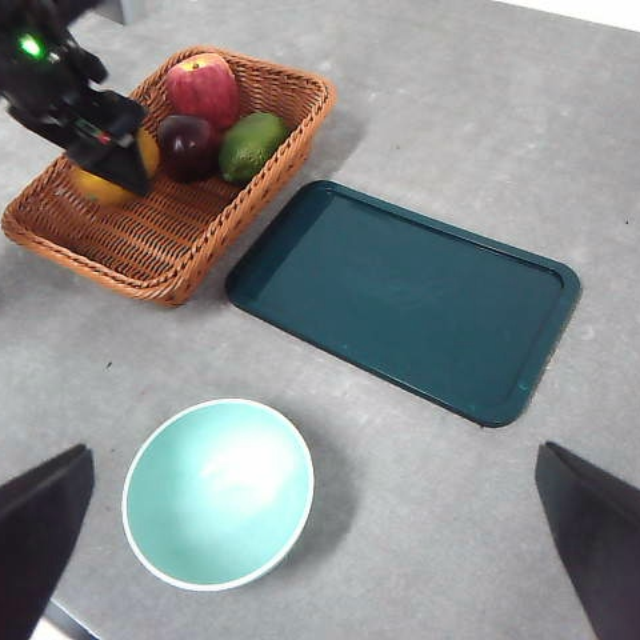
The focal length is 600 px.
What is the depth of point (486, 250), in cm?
52.1
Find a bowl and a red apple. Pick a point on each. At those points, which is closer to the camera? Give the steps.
Bowl: at (219, 494), depth ~ 43.1 cm
Red apple: at (203, 88), depth ~ 57.2 cm
Depths: 43.1 < 57.2
Closer: bowl
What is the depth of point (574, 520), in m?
0.107
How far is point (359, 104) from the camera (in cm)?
65.5
